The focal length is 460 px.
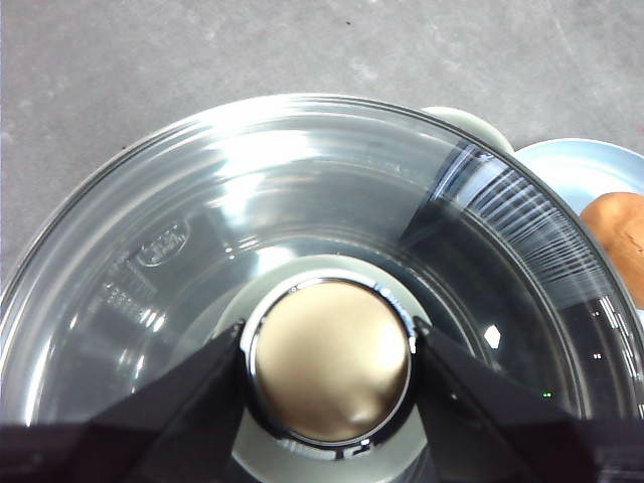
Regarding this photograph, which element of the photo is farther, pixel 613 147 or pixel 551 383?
pixel 613 147

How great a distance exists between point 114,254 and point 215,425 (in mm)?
103

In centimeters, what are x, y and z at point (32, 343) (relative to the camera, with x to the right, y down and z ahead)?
(-10.9, 3.7, 16.9)

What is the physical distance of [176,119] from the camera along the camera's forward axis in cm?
36.9

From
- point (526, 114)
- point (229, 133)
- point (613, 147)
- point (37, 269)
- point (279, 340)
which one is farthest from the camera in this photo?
point (526, 114)

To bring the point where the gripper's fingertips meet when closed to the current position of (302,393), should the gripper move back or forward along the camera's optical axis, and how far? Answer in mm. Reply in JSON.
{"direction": "back", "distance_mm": 29}

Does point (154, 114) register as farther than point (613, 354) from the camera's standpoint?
Yes

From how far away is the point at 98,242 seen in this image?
0.178 m

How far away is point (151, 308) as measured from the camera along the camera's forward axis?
7.69 inches

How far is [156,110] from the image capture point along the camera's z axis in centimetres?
37.1

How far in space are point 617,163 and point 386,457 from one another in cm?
35.0

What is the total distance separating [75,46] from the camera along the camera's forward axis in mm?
390

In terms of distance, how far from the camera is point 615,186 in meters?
0.368

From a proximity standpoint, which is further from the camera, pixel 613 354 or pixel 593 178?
pixel 593 178

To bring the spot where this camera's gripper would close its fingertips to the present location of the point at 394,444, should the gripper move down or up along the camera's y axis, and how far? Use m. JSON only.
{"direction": "down", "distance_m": 0.026}

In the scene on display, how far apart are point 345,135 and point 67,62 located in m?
0.307

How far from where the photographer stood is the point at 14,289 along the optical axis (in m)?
0.165

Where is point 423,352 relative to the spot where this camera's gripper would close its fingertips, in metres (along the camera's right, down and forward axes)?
(0.024, 0.001, -0.016)

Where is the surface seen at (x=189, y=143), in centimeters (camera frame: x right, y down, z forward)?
(-5.8, -4.1, 18.9)

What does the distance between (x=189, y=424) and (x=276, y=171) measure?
12.9cm

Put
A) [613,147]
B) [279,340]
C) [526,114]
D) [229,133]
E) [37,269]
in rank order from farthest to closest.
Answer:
[526,114], [613,147], [229,133], [37,269], [279,340]

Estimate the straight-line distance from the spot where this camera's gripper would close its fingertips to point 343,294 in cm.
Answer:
2.8

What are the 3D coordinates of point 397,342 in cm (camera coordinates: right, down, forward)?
(1.6, 2.4, 10.7)

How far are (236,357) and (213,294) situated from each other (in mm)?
92

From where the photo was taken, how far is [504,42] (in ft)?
1.395

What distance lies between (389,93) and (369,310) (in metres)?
0.326

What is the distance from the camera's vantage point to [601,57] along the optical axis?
425 millimetres
